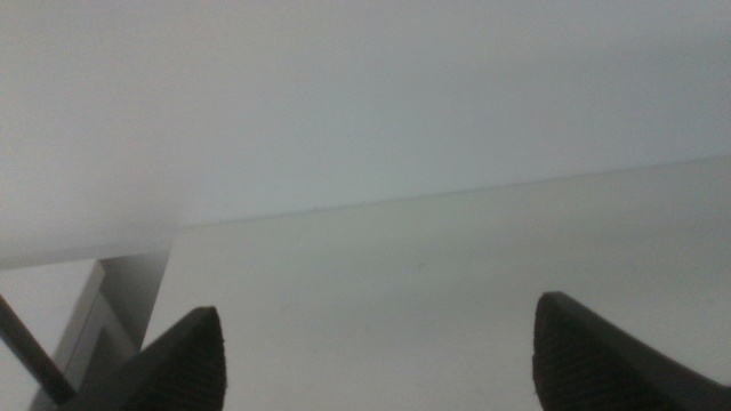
**Question:** Please find the distance between the black rod near x=16, y=336 and the gripper's fingertips. Report lengths in meters.
**Answer:** Distance is 0.435 meters.

